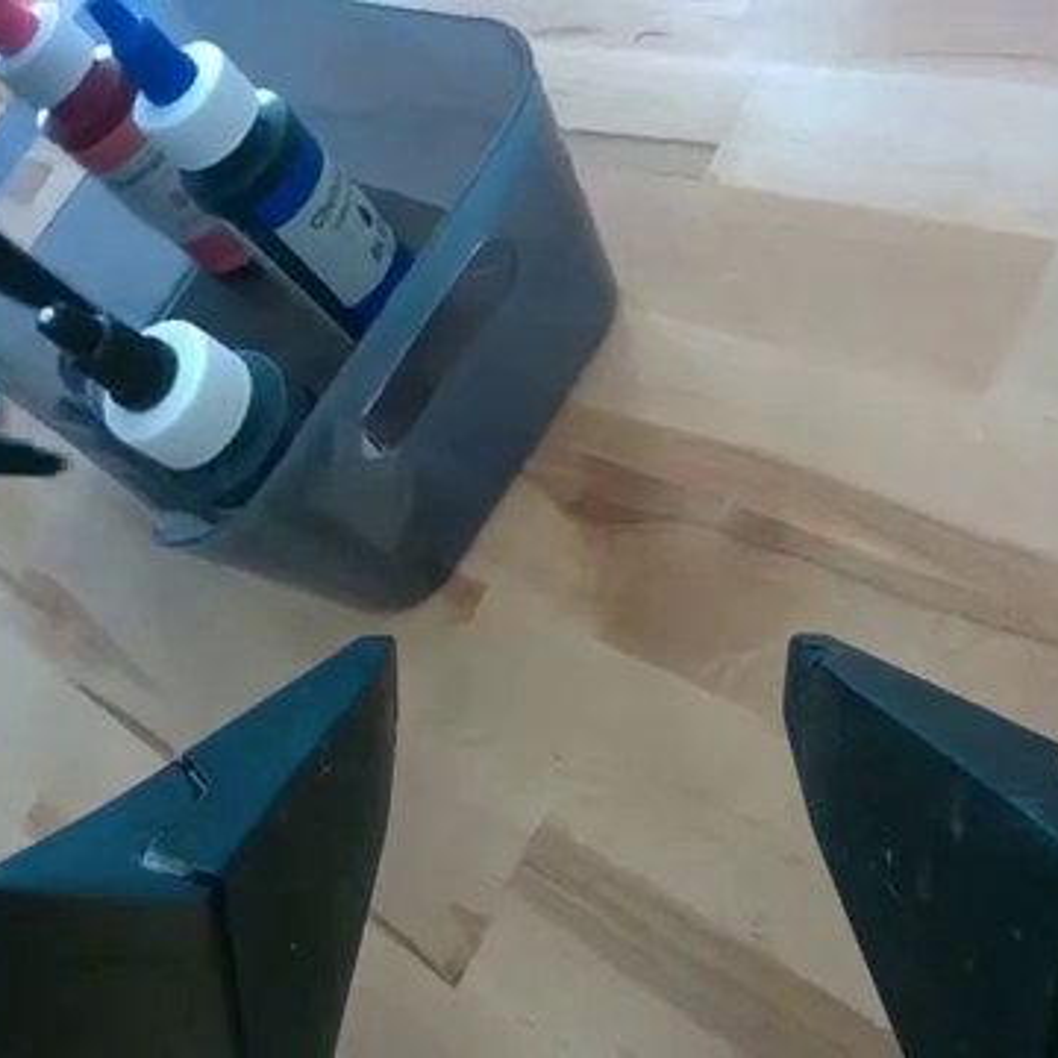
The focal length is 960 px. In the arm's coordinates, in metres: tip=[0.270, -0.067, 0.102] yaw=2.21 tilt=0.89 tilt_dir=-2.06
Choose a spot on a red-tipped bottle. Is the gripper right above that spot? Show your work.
Red-tipped bottle: pixel (89, 107)
Going straight down, the gripper lands at: (828, 808)
Gap right in the picture ≈ -0.167 m
Gap up in the picture ≈ 0.196 m
Picture right, in the arm's axes = (cos(yaw), sin(yaw)) = (cos(2.21), sin(2.21)) = (-0.597, 0.803)
Picture up, in the arm's axes = (-sin(yaw), cos(yaw)) = (-0.803, -0.597)
Move = gap right · picture right + gap up · picture up = -0.167 · (-0.597, 0.803) + 0.196 · (-0.803, -0.597) = (-0.058, -0.251) m
New position = tip + move = (0.270, -0.067) + (-0.058, -0.251) = (0.212, -0.318) m
Length of the move = √((-0.058)² + (-0.251)²) = 0.258 m
Lined up (within 0.02 m)? 0.258 ≥ 0.02, so no
